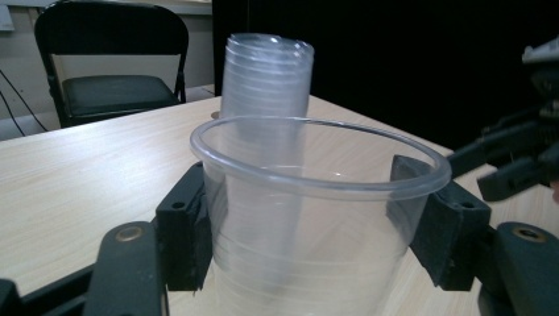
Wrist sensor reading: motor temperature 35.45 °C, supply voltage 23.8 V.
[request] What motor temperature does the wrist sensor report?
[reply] 35.45 °C
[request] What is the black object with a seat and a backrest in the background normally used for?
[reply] Sitting on
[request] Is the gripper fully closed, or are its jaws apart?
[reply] Its jaws are apart
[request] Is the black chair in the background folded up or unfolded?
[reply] The black chair is unfolded.
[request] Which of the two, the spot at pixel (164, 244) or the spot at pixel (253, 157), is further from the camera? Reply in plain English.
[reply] The spot at pixel (253, 157) is further away.
